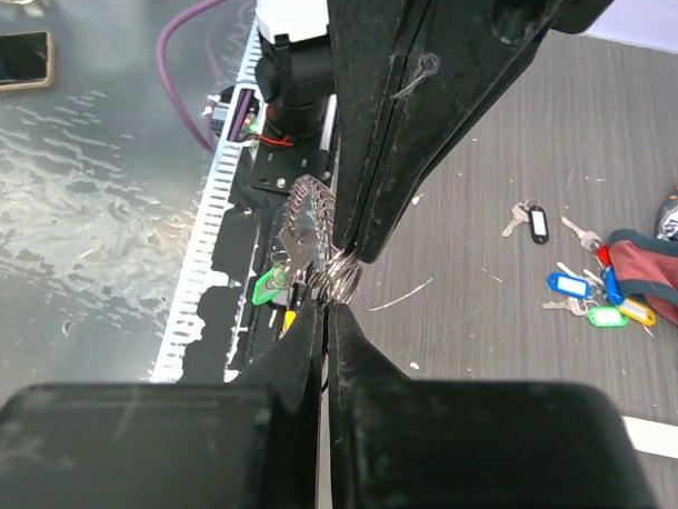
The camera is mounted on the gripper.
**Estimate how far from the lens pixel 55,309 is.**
Roughly 0.422 meters from the viewpoint.

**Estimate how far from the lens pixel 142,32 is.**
Roughly 0.552 meters from the viewpoint.

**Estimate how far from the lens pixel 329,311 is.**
Roughly 0.133 meters from the viewpoint.

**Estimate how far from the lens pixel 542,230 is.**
Roughly 0.511 meters from the viewpoint.

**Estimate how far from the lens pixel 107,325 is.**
Roughly 0.423 meters from the viewpoint.

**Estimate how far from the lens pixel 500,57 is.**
Roughly 0.076 meters from the viewpoint.

